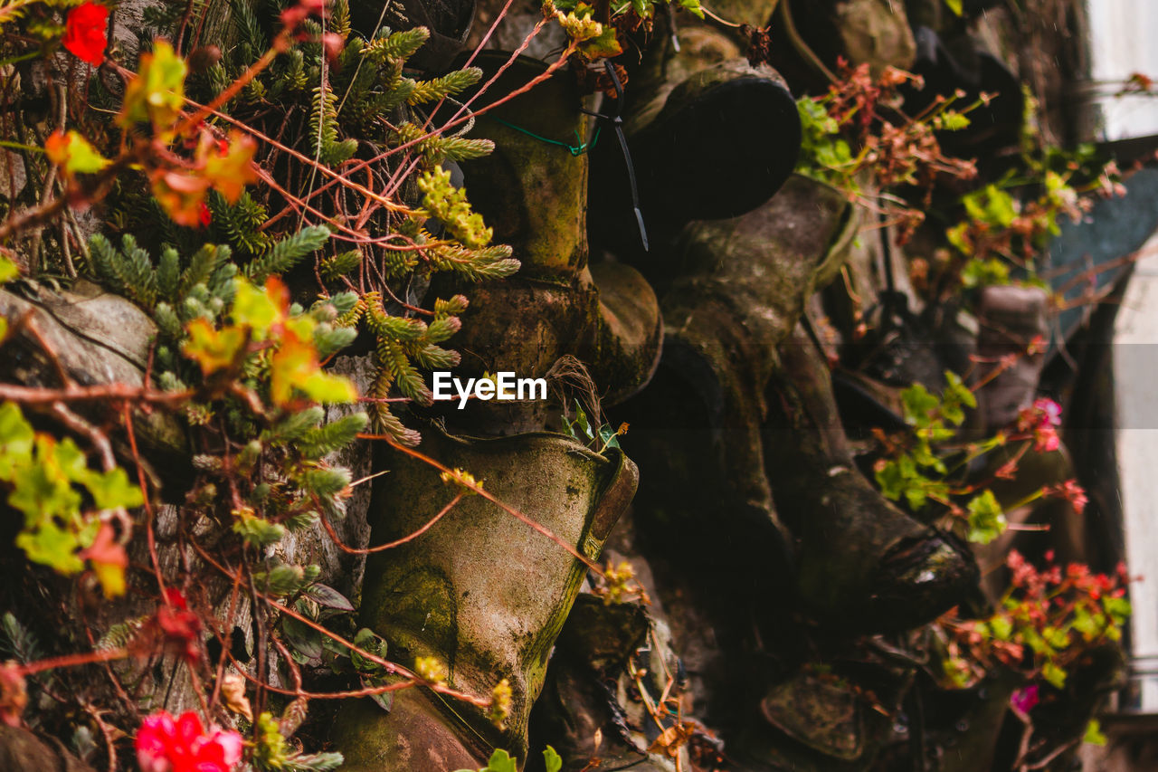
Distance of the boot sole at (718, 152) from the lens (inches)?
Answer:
24 in
